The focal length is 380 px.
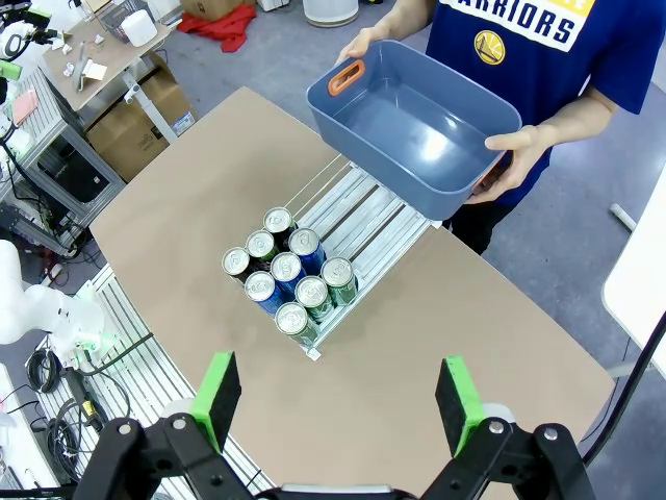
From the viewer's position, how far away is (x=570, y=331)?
4.753 ft

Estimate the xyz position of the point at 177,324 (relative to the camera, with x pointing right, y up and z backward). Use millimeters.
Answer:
(-329, -137, -756)

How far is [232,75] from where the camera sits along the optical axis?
7.314 ft

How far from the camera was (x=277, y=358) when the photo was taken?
70.4 centimetres

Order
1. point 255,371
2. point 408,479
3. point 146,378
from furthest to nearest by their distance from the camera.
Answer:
point 146,378 > point 255,371 > point 408,479

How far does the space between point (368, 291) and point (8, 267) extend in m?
0.769

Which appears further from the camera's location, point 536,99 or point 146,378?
point 146,378

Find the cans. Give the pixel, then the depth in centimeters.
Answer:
(289, 269), 61.5 centimeters

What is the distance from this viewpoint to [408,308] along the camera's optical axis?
0.705m

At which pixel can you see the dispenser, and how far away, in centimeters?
(366, 214), 78.4 centimeters

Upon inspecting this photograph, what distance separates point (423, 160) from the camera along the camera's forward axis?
56.3 cm

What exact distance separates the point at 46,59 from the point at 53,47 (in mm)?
100

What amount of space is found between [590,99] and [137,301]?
1005mm

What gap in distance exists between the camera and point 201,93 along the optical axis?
221.3 cm

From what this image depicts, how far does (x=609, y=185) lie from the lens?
1657 mm

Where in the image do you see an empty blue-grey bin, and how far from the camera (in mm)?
(416, 116), 590 mm

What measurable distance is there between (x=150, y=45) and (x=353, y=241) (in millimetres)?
1421

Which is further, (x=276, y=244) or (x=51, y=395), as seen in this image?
(x=51, y=395)

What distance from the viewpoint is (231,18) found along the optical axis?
238.0 cm

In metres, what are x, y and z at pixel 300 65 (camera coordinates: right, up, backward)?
(-0.200, 1.231, -2.175)
